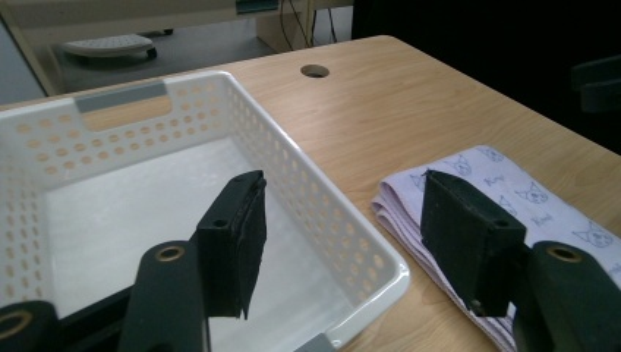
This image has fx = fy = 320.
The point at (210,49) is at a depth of 187 cm.
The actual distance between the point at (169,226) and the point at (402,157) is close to 27 cm.
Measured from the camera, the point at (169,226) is 29 cm away.
